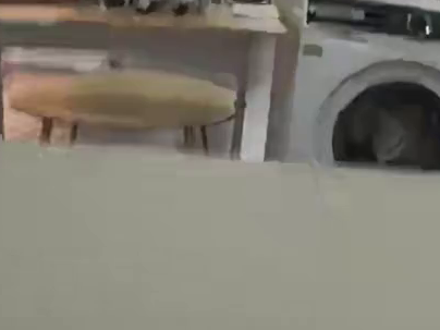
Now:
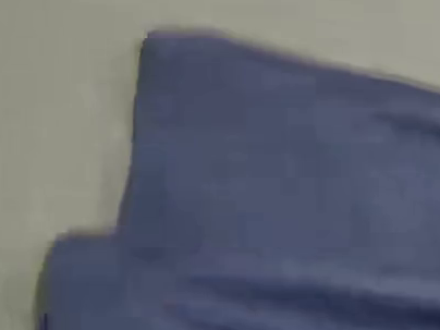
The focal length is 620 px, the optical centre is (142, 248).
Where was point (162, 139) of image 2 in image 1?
out of view
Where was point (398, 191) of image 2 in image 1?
out of view
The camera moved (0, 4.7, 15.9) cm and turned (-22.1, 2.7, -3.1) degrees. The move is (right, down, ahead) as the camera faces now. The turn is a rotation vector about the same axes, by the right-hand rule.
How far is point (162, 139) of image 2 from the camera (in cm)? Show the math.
In image 1: out of view, so can't triangulate
Depth by eye ≈ 28.7 cm
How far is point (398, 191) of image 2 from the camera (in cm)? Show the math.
In image 1: out of view, so can't triangulate
Depth by eye ≈ 28.7 cm
